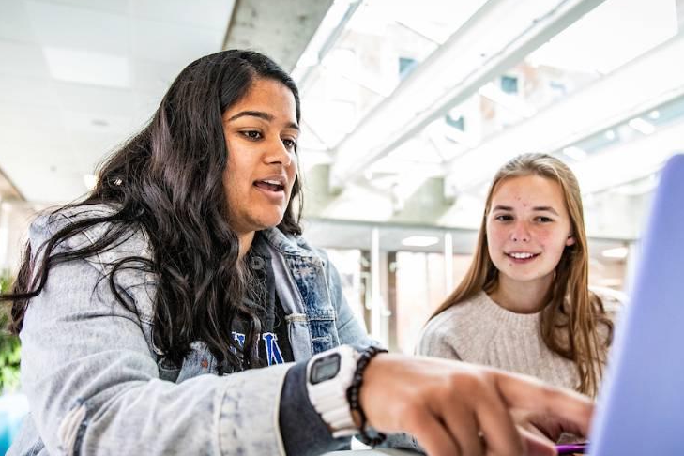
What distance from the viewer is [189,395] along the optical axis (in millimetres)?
534

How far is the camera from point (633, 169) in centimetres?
642

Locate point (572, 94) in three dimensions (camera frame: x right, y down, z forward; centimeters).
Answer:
(201, -116, 494)

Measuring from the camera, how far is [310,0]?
138 inches

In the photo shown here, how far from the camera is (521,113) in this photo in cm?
555

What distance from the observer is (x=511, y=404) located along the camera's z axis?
0.47m

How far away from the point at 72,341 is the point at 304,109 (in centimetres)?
545

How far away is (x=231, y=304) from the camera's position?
1032 mm

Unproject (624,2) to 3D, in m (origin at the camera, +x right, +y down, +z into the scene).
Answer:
(1.69, -1.35, 3.42)

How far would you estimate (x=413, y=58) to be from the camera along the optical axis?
4.63 metres

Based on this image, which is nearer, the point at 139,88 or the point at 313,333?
the point at 313,333

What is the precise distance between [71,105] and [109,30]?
5.12 feet

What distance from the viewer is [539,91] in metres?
5.22

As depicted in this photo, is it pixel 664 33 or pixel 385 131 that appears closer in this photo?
pixel 664 33

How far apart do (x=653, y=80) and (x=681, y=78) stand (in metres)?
0.21

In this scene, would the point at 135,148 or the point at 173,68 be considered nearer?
the point at 135,148

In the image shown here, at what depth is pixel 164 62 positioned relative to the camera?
4246mm

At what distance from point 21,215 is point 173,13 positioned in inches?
284

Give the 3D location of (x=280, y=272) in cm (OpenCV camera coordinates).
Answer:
(-14, 10, 126)

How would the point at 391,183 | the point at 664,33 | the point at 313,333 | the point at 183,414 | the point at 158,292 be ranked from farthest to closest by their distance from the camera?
the point at 391,183 > the point at 664,33 > the point at 313,333 > the point at 158,292 > the point at 183,414

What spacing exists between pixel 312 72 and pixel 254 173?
12.4ft

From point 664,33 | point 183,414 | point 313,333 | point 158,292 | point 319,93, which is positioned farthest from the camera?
point 319,93

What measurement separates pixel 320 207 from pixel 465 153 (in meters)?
2.00
